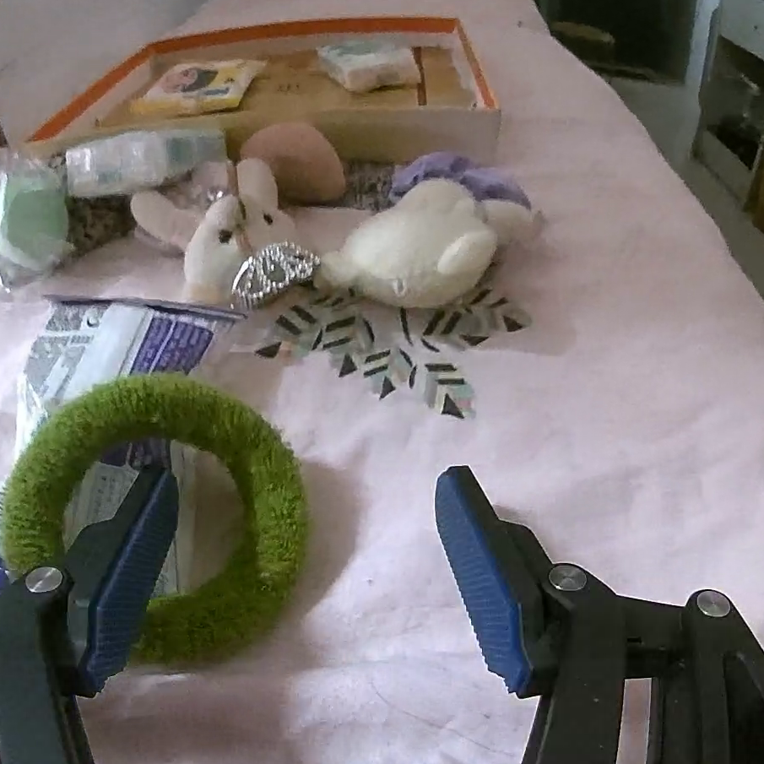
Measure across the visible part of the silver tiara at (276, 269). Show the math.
Physical size ≈ 3.1 cm
Endpoints: (232, 289), (312, 254)
Size in pixels = sqrt((312 - 232)^2 + (289 - 254)^2) = 87 px
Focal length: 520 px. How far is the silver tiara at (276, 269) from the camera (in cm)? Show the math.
Distance = focal length * physical size / size in pixels = 520 * 3.1 / 87 = 18.5 cm
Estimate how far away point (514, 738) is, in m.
0.088
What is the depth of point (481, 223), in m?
0.170
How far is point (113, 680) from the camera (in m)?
0.106
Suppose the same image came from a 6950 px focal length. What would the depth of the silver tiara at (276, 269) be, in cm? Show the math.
Distance = focal length * physical size / size in pixels = 6950 * 3.1 / 87 = 247.6 cm
